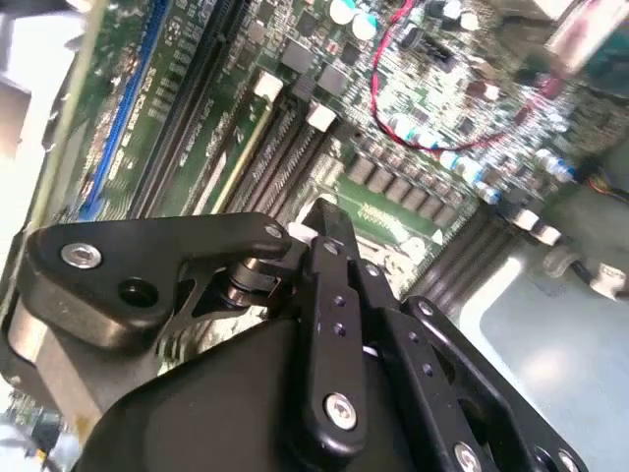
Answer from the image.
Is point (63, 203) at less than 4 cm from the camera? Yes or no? No.
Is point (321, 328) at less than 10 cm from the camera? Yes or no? Yes.
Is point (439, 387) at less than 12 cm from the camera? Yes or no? Yes.
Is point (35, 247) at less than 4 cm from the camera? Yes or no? No.
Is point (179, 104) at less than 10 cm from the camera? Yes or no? No.
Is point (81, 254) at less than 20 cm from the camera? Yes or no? Yes.
